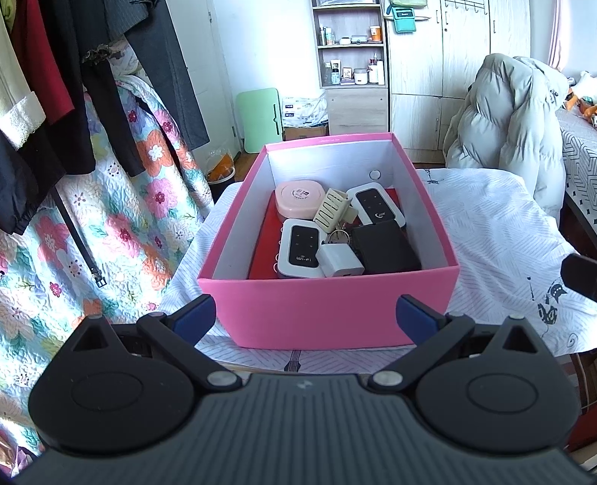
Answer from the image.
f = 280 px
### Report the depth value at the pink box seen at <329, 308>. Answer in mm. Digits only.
209

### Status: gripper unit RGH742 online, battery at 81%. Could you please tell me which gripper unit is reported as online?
The gripper unit reported as online is RGH742.

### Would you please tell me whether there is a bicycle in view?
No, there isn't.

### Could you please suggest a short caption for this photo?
Pink box of small gadgets in a bedroom

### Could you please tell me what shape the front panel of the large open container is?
It is roughly a rectangle that narrows towards the bottom.

